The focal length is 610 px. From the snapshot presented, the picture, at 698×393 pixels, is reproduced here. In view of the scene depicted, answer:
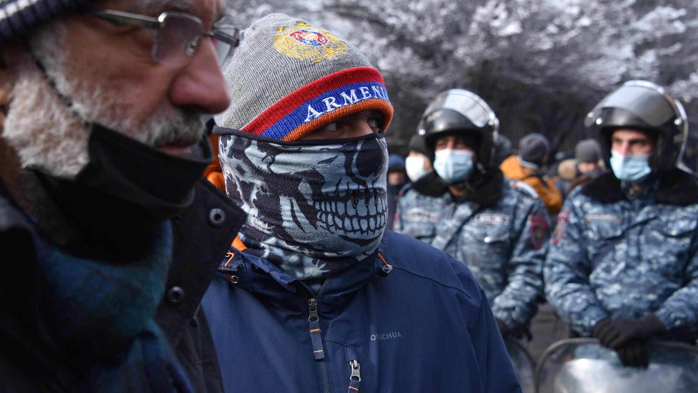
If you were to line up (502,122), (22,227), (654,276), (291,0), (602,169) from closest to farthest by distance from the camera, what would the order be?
(22,227) < (654,276) < (602,169) < (291,0) < (502,122)

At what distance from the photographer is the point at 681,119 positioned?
3.98m

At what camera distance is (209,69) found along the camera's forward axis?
3.81 feet

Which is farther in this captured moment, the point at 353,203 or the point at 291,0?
the point at 291,0

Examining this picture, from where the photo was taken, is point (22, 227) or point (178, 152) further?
point (178, 152)

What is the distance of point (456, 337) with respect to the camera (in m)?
1.80

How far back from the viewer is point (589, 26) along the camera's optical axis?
18.1 metres

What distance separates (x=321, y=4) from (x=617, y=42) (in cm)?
919

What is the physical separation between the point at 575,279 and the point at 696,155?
1409 centimetres

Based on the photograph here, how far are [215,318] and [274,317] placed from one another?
0.54 feet

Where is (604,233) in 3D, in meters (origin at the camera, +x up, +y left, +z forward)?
(-0.23, -1.60, 3.82)

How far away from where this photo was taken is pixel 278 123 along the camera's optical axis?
1.83 m

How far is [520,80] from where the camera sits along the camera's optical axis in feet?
61.6

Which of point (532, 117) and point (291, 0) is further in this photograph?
point (532, 117)

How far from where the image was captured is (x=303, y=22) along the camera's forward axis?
2.02 metres

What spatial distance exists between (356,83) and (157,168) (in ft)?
3.07

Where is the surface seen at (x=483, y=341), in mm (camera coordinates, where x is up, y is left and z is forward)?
(-444, -412, 1875)

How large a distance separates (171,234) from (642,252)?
3.21 m

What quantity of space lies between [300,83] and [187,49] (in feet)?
2.43

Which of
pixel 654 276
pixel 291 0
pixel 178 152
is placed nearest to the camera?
pixel 178 152

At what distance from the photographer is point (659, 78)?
812 inches

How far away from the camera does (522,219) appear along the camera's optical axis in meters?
4.06

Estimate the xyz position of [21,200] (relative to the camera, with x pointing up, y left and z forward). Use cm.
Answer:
(-1, 55, 102)
